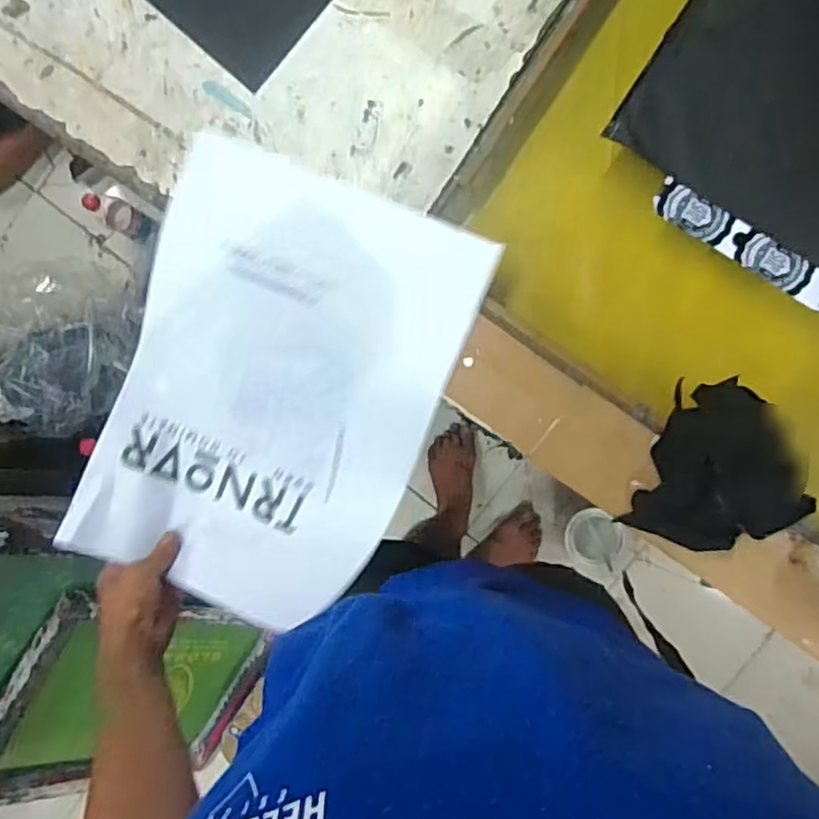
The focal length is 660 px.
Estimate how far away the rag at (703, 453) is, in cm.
54.6
